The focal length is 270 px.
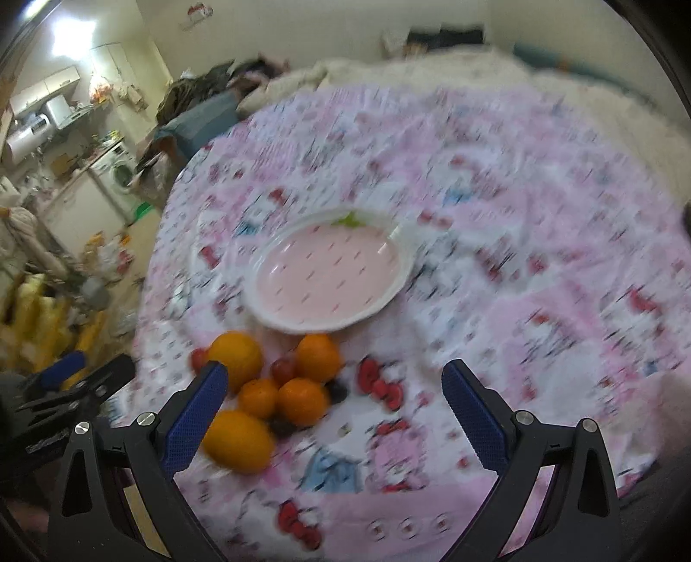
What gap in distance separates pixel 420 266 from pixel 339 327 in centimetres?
11.5

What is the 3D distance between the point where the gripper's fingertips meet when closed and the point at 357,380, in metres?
0.111

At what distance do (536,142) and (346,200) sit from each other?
424 millimetres

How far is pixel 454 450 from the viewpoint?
151 millimetres

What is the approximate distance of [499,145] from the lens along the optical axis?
36.8cm

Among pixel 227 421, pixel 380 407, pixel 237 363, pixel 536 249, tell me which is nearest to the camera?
pixel 227 421

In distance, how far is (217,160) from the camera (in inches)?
20.05

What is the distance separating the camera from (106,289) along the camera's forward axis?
1360 millimetres

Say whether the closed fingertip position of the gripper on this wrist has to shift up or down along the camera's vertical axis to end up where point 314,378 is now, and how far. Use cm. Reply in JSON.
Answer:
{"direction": "down", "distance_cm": 4.1}

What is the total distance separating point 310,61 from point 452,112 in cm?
115.1

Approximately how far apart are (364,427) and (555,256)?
280mm

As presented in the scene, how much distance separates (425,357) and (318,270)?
0.556 feet

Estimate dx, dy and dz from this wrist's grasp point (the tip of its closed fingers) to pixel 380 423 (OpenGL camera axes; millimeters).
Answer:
(35, -71, -63)

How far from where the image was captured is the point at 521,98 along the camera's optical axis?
0.499 m

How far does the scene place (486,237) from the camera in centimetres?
27.0

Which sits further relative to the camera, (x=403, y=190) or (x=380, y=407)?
(x=403, y=190)

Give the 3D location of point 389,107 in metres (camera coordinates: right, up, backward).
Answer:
(0.149, 0.491, -0.596)

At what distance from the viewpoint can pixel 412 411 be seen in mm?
191

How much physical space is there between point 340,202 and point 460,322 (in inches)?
9.57

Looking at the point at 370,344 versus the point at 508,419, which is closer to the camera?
the point at 508,419

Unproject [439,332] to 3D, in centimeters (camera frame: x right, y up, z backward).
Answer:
(9.1, -3.9, -22.0)

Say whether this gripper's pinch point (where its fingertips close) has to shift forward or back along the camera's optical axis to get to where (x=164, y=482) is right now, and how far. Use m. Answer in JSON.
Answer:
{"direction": "back", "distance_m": 0.089}

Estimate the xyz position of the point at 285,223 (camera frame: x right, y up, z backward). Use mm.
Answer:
(-73, 96, -383)

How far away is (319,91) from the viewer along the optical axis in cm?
69.3

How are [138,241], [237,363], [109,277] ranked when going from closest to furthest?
[237,363] < [109,277] < [138,241]

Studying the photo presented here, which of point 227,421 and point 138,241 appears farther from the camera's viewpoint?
point 138,241

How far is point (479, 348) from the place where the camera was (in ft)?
0.659
